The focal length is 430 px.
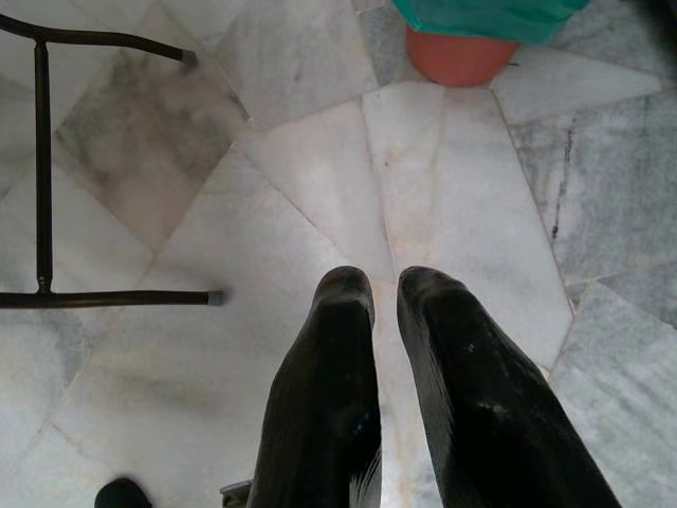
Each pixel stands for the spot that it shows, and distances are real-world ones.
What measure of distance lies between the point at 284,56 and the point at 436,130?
32.3cm

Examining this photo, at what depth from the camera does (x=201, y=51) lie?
822mm

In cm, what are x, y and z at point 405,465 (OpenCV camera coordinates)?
(9.5, 31.1, 61.0)

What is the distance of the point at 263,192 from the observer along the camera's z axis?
743mm

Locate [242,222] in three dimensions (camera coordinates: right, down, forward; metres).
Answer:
(-0.166, -0.045, 0.731)

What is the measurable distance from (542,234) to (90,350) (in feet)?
2.512

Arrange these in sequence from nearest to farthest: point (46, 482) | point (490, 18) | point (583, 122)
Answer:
1. point (490, 18)
2. point (46, 482)
3. point (583, 122)

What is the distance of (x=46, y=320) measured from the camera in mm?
711

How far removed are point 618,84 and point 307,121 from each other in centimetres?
56.3

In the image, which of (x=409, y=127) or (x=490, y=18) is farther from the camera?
(x=409, y=127)

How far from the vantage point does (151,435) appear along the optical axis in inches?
25.73

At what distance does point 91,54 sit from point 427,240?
2.462ft

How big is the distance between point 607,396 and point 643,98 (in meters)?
0.519

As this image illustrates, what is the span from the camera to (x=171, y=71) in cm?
81.6

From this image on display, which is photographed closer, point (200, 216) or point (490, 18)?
point (490, 18)

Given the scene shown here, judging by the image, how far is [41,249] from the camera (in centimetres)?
58.4

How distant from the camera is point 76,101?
817 mm

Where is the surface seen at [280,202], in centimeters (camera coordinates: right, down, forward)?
(-10.1, -8.0, 73.6)

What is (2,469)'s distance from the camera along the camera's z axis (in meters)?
0.655

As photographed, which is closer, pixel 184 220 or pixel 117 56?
pixel 184 220

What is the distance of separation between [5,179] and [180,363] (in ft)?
1.618

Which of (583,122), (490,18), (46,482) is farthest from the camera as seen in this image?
(583,122)

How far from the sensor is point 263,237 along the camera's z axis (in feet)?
2.370
